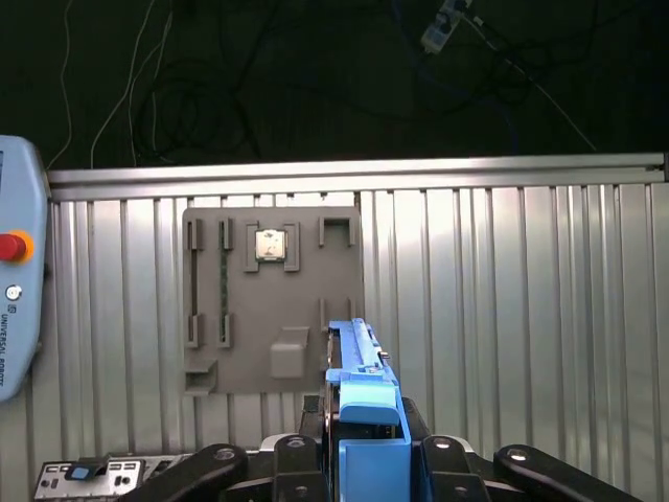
Input: Please tell me whether the disk located at x=353, y=362 or the ribbed table located at x=502, y=314 is farther from the camera.
Output: ribbed table
Input: Is the camera closer to the spot at x=194, y=140 than to the spot at x=330, y=261?
Output: No.
Input: How far is the spot at x=500, y=52 from me, looking through this camera? Use meters. Just the number.
Output: 1.340
Input: Estimate the depth separation of the spot at x=71, y=403 relative to the spot at x=274, y=349. Use meters. Just the number.
Output: 0.141
Input: Is the spot at x=452, y=175 located more distant from the camera compared to the spot at x=479, y=35?
Output: No.
Input: Checking: how far is the disk located at x=353, y=362 from the ribbed table located at x=502, y=314? Use meters. Just the number.
Output: 0.389
